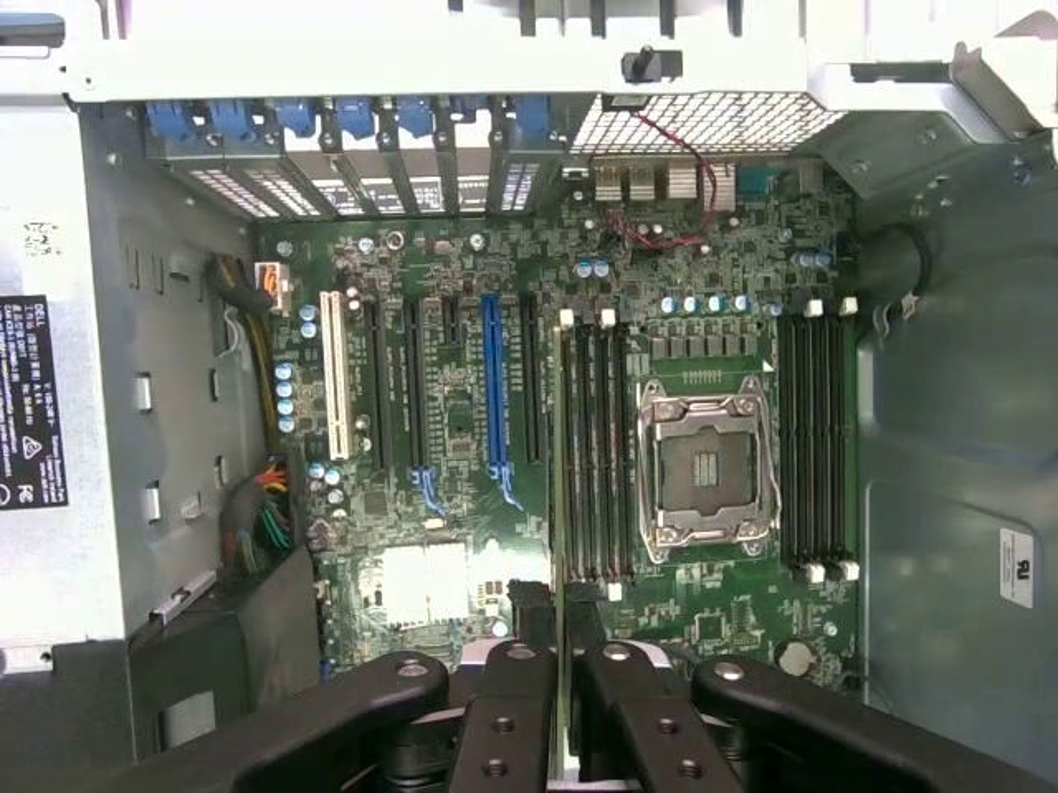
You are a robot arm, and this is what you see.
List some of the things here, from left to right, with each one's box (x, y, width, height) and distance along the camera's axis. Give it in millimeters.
- green motherboard: [258, 185, 600, 499], 355 mm
- white expansion slot: [321, 291, 29, 168], 333 mm
- black memory slot: [364, 301, 28, 170], 345 mm
- black memory slot: [403, 299, 24, 170], 341 mm
- black memory slot: [440, 296, 21, 49], 342 mm
- blue expansion slot: [481, 294, 43, 216], 349 mm
- black memory slot: [519, 294, 23, 170], 347 mm
- black memory slot: [559, 334, 21, 246], 355 mm
- black memory slot: [575, 324, 23, 256], 360 mm
- black memory slot: [593, 329, 27, 253], 365 mm
- black memory slot: [613, 324, 22, 256], 366 mm
- silver CPU socket: [636, 375, 143, 188], 367 mm
- black memory slot: [777, 317, 20, 248], 365 mm
- black memory slot: [797, 321, 20, 237], 367 mm
- black memory slot: [810, 319, 23, 239], 373 mm
- black memory slot: [817, 317, 23, 241], 370 mm
- black memory slot: [833, 319, 23, 239], 373 mm

